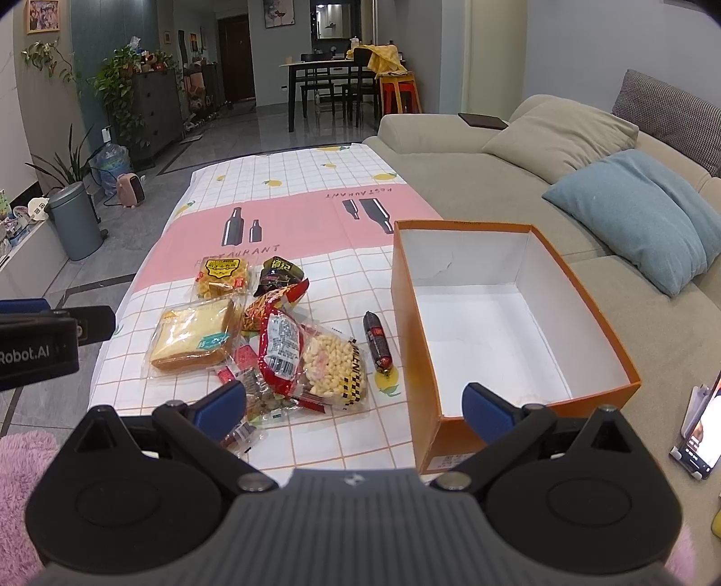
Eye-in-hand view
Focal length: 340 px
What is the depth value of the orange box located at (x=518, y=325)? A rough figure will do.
17 inches
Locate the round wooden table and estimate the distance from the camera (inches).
round wooden table not visible
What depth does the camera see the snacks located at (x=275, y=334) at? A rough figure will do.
14 inches
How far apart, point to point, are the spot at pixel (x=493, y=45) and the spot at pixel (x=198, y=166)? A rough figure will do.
104 inches
